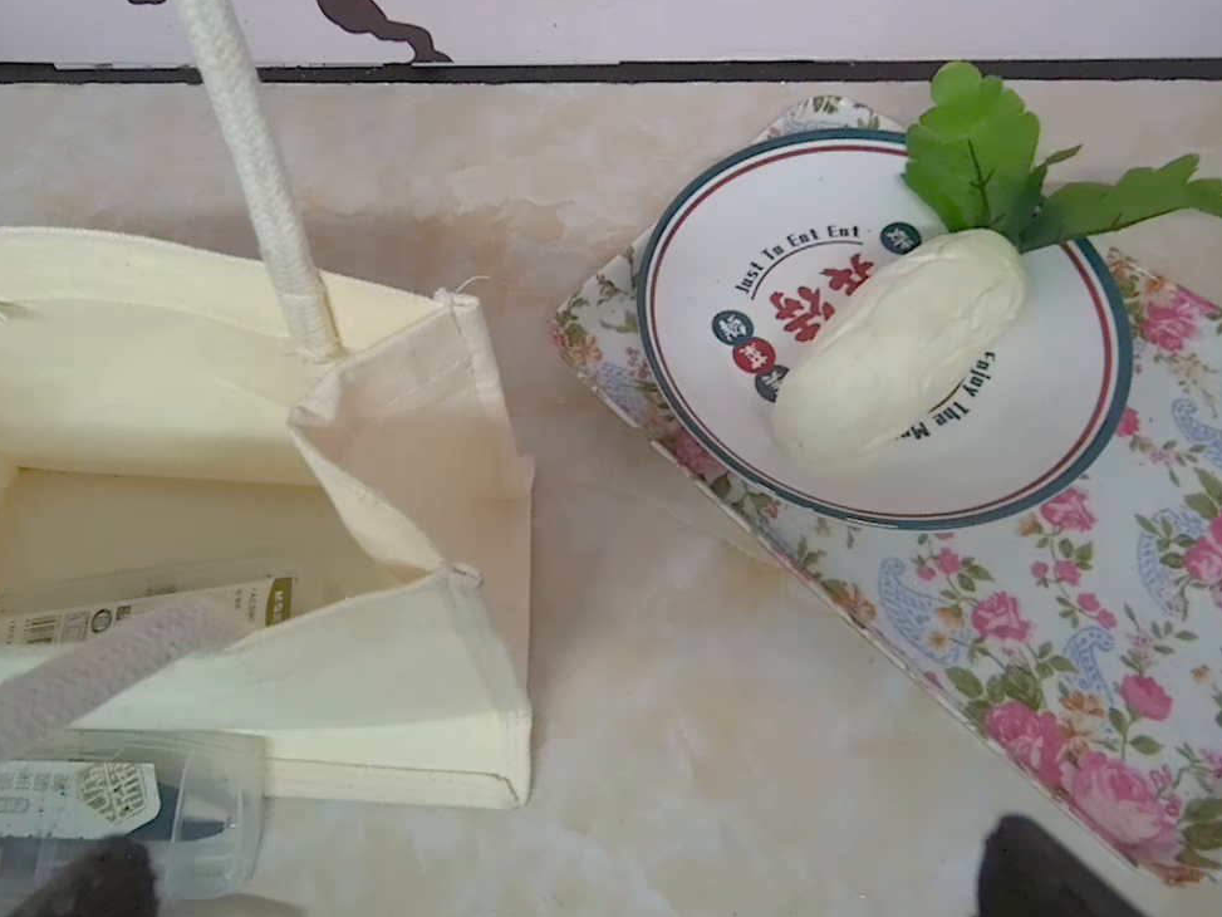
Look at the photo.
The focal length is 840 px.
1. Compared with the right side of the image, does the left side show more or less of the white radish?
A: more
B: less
B
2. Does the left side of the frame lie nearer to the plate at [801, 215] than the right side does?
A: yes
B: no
B
